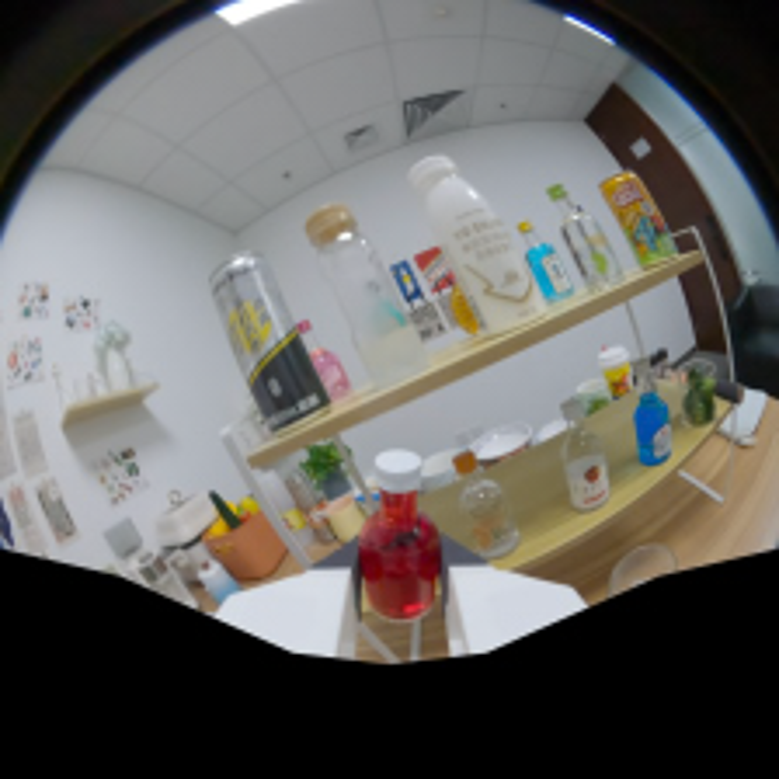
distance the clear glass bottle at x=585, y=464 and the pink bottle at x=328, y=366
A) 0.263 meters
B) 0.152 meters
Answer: A)
